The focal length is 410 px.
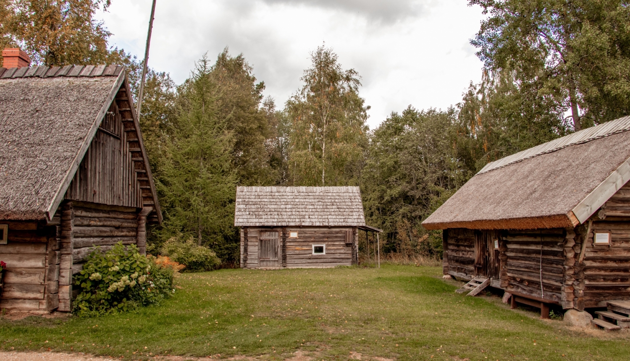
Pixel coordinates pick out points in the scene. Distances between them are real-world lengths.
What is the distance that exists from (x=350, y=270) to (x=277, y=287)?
293 inches

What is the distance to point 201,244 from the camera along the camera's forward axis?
2595 cm

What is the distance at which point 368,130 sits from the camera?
40375mm

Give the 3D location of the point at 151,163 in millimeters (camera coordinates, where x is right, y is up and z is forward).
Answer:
(-11297, 1207, 28297)

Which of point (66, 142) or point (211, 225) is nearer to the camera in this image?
point (66, 142)

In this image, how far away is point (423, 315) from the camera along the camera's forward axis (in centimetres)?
1062

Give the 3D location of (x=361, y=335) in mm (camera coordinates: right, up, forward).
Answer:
(975, -3251, 8586)

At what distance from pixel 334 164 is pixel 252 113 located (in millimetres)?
10283

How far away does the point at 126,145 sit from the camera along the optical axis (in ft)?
39.9

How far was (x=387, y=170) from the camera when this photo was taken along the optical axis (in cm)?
3366

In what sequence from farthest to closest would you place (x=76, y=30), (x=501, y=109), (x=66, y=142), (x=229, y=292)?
(x=501, y=109) → (x=76, y=30) → (x=229, y=292) → (x=66, y=142)

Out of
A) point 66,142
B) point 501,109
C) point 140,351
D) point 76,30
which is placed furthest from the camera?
point 501,109

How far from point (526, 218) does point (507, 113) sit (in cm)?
1483

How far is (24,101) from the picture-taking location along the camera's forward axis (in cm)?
1020

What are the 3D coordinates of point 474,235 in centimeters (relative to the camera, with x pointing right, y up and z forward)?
(611, -210, 1566)

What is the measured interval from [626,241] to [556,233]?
1.70m

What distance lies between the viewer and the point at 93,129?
9.34m

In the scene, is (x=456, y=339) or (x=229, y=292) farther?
(x=229, y=292)

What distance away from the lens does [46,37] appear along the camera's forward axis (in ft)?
64.7

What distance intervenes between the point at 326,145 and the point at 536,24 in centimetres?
1485

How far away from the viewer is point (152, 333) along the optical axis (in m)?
8.21

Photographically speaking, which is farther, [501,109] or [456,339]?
[501,109]

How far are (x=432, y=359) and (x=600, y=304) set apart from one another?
5744 millimetres
